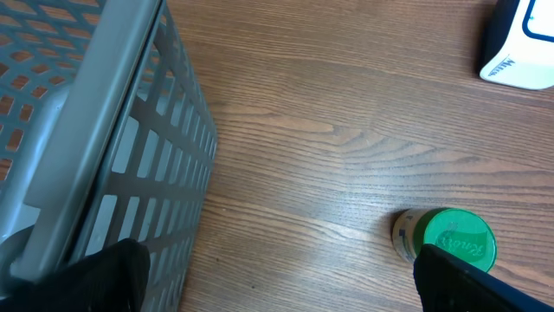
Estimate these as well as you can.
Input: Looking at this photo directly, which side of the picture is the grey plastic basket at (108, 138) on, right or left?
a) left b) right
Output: a) left
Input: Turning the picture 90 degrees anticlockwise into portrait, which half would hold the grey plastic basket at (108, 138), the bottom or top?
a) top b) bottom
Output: b) bottom
